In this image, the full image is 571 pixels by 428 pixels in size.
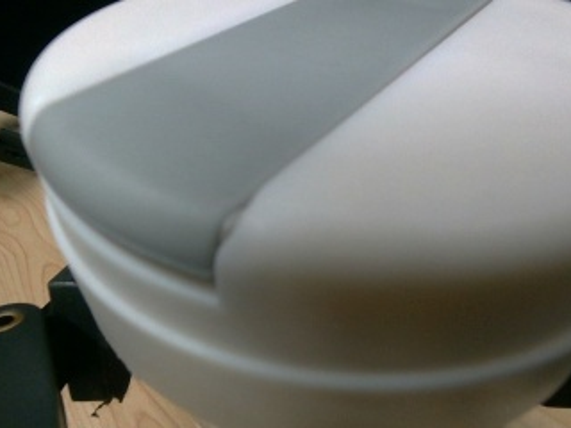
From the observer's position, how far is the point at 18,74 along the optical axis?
0.354 metres

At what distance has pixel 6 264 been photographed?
8.92 inches

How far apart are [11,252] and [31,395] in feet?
0.749

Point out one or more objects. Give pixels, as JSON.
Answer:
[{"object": "container", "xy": [357, 205]}]

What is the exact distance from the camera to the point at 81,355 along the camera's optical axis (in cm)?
7.3

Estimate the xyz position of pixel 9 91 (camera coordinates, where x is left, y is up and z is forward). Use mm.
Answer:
(245, 109, 333)

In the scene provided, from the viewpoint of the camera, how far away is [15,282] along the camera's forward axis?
21.7cm

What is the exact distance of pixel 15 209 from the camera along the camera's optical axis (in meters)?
0.264

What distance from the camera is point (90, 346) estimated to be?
0.239 feet

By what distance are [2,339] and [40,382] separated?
0.014m

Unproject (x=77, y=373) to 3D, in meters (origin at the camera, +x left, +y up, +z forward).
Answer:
(0.041, -0.031, 0.074)

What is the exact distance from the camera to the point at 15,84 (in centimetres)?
35.1

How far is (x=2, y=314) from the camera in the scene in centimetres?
6.6
